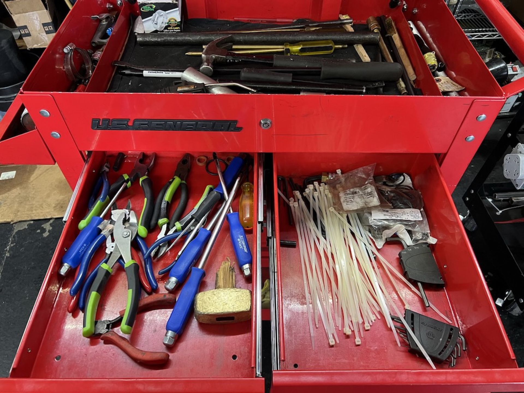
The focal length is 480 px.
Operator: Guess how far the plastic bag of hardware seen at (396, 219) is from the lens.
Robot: 746 millimetres
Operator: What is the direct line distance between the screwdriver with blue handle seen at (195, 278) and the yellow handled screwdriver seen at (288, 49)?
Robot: 398 millimetres
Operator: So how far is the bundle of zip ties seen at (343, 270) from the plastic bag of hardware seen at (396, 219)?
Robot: 121 millimetres
